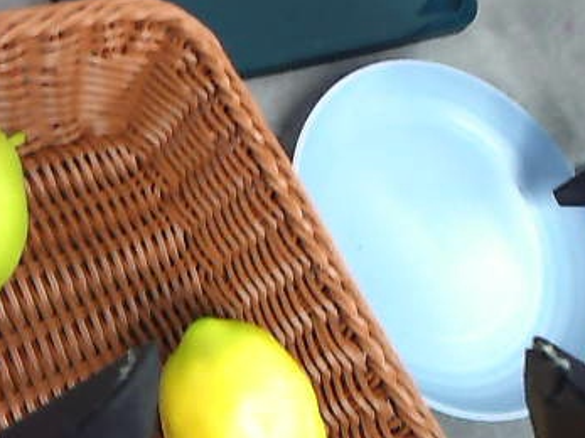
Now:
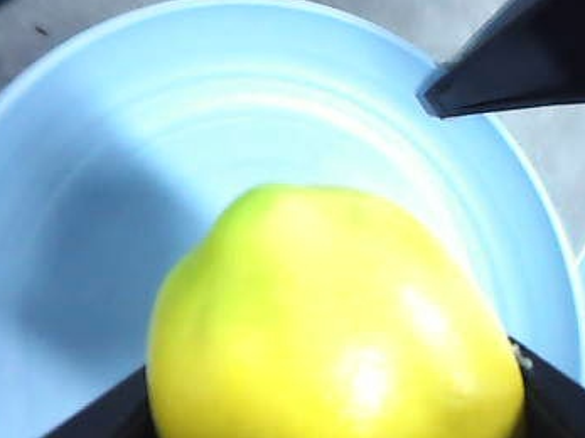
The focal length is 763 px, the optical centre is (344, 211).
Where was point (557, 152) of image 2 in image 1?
out of view
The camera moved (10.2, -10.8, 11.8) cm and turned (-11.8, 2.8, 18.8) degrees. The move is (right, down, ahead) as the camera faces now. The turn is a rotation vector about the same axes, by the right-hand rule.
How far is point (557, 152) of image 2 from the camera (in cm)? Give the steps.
Match in image 1: out of view, so can't triangulate
Depth ≈ 41.7 cm
